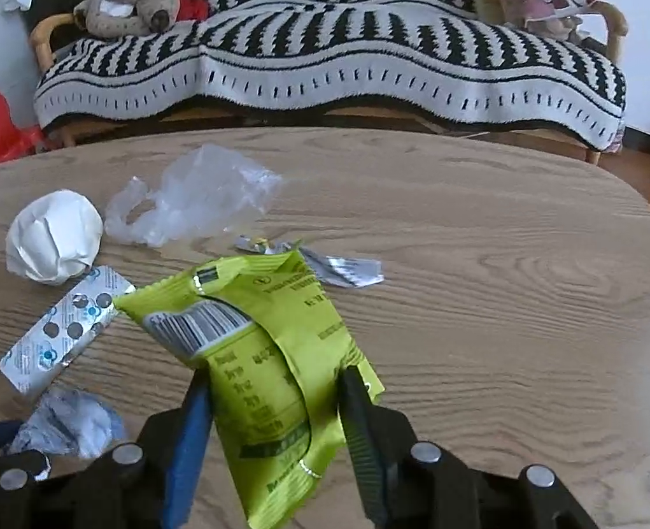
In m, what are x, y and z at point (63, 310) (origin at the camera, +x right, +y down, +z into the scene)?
(-0.172, 0.029, 0.216)

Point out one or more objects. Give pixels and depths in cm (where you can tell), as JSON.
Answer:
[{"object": "crinkled clear plastic bag", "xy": [199, 199]}, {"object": "shiny lime-green snack wrapper", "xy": [275, 352], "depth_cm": 11.0}]

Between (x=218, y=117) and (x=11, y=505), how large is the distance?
0.944 m

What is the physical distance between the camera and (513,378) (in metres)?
0.207

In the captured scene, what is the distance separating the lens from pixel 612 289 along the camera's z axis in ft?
0.829

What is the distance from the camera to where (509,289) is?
0.256 m

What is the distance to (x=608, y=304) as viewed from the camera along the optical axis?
0.797 feet

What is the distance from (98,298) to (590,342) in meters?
0.339

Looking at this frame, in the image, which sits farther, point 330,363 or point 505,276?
point 505,276

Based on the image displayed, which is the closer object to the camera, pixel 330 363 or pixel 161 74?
pixel 330 363

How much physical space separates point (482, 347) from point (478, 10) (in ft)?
4.086

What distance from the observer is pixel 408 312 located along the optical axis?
245 millimetres

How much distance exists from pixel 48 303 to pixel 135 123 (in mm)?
820

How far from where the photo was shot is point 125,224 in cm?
29.0

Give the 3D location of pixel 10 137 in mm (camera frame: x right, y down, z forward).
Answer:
(-1058, -460, 967)

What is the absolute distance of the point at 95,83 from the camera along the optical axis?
84.1cm

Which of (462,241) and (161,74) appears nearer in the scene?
(462,241)

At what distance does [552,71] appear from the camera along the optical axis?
27.74 inches
